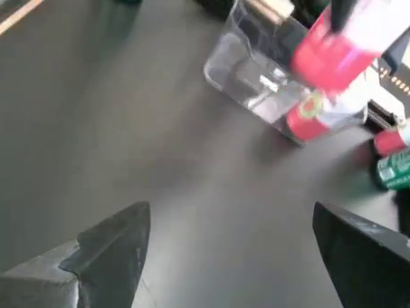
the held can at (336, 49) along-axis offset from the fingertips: 6.9 in.
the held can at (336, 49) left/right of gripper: Right.
